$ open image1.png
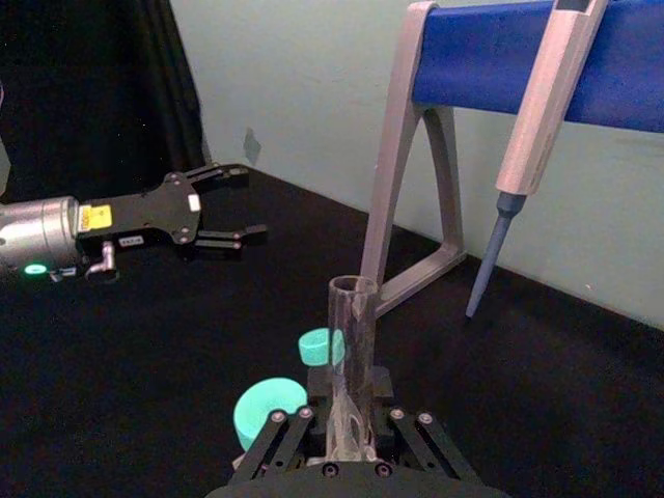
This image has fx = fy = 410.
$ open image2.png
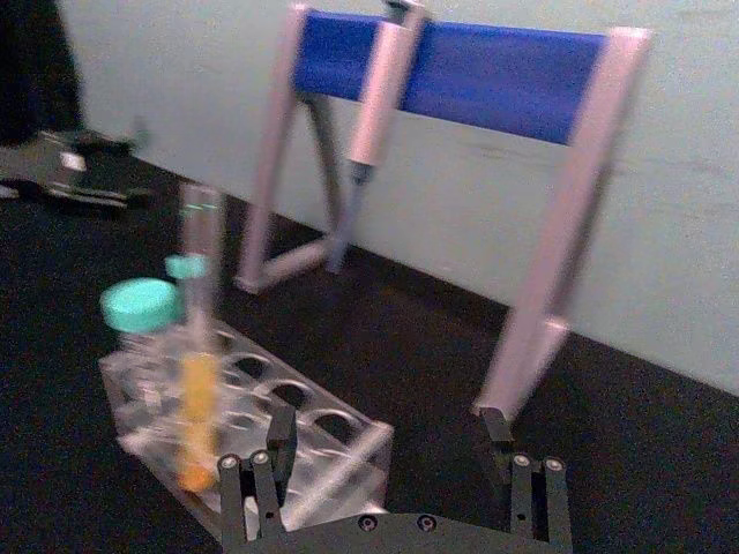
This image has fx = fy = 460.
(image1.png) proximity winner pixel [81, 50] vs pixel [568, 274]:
Pixel [568, 274]
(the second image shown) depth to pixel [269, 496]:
123 mm
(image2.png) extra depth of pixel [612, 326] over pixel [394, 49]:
123 mm
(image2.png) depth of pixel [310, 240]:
612 mm
